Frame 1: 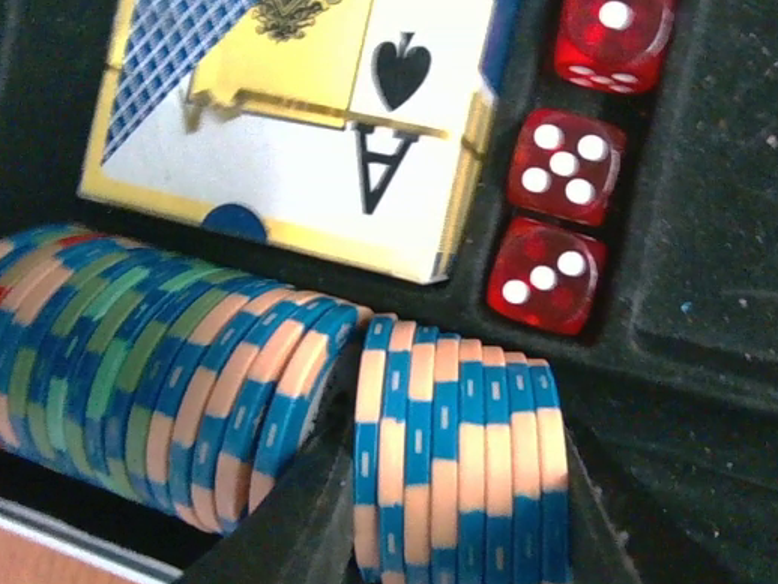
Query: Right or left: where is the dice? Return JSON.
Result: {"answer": "right"}
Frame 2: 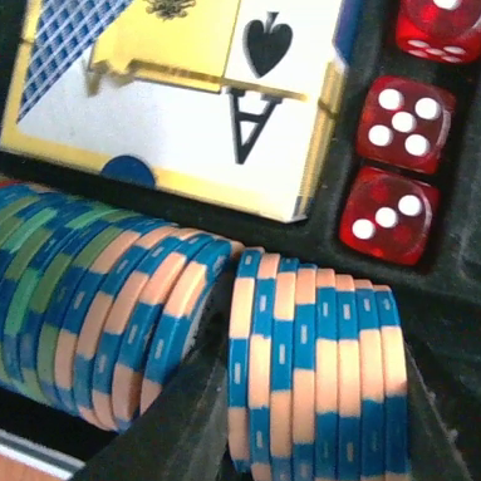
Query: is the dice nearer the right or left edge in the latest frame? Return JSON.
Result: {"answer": "right"}
